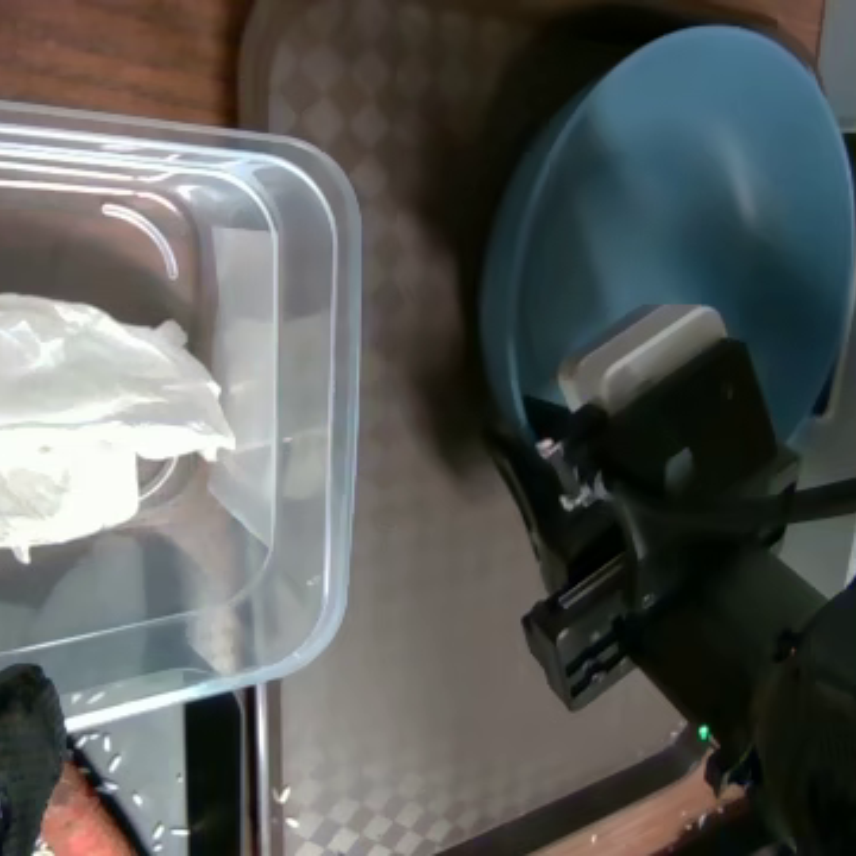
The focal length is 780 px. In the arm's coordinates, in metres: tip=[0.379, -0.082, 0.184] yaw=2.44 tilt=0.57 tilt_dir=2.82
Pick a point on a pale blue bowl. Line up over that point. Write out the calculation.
Pale blue bowl: pixel (678, 189)
Spot straight below the gripper: (145, 445)
Offset right in the picture ≈ 0.248 m
Offset up in the picture ≈ 0.076 m
Picture right, in the arm's axes = (cos(yaw), sin(yaw)) = (cos(2.44), sin(2.44)) = (-0.764, 0.645)
Picture up, in the arm's axes = (-sin(yaw), cos(yaw)) = (-0.645, -0.764)
Move = offset right * picture right + offset up * picture up = 0.248 * (-0.764, 0.645) + 0.076 * (-0.645, -0.764) = (-0.238, 0.102) m
New position = tip + move = (0.379, -0.082) + (-0.238, 0.102) = (0.141, 0.020) m
Distance to move = sqrt((-0.238)^2 + 0.102^2) = 0.259 m
Lined up already (within 0.02 m)? 0.259 >= 0.02, so no
